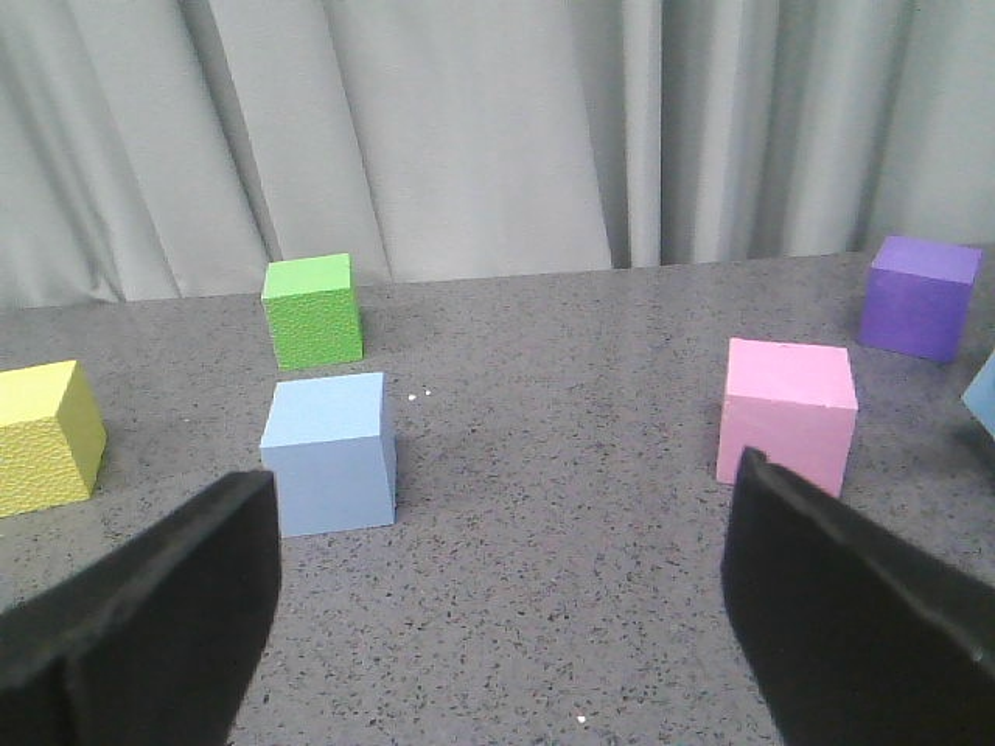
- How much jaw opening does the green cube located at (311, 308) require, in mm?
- 63 mm
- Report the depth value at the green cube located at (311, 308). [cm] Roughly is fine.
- 54 cm
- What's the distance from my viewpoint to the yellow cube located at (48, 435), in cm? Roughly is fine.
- 42 cm
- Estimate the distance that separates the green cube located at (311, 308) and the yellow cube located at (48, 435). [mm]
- 179 mm
